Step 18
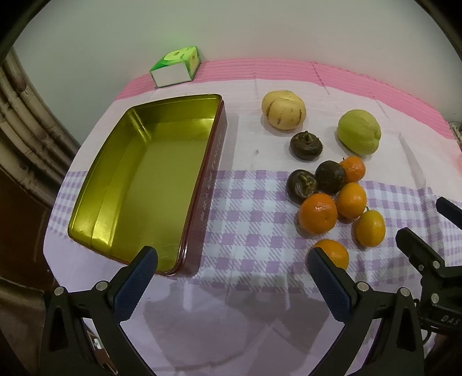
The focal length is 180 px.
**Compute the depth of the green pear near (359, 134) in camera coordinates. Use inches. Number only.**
6.9

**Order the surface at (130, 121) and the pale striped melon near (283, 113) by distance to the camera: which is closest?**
pale striped melon near (283, 113)

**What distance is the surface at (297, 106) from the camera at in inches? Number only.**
7.8

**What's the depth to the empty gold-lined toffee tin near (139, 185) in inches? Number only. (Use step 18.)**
8.7

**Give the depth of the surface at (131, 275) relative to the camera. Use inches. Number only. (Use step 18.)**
2.8

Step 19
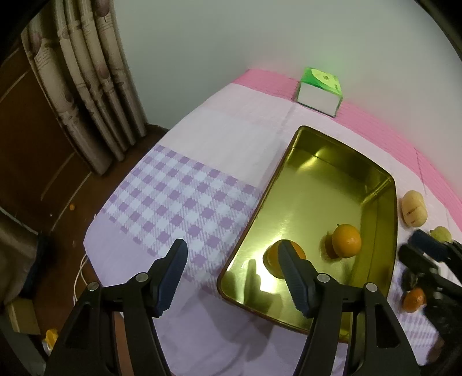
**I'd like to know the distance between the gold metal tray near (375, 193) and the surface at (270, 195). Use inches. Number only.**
7.3

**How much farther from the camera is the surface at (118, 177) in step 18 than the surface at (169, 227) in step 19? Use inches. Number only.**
1.5

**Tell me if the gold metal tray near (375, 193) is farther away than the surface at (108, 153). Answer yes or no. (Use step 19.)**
no

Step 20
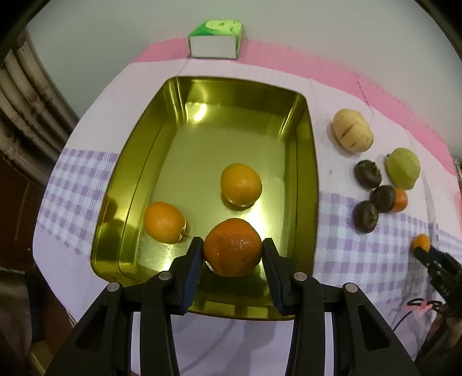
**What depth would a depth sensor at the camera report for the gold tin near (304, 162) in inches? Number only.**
6.6

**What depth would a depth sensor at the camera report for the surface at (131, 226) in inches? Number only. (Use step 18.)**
7.7

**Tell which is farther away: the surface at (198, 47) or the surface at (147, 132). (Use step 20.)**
surface at (198, 47)

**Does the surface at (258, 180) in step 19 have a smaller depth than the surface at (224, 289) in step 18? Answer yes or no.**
no

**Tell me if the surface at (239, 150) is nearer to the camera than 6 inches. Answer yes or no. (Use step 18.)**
no

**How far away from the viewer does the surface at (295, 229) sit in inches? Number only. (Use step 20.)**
6.4

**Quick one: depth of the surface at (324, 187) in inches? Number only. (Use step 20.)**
7.3

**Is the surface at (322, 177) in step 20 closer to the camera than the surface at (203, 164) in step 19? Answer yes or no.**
yes

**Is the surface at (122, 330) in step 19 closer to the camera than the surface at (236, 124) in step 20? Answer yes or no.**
no

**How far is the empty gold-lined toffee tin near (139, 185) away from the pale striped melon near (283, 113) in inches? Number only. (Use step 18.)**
8.4

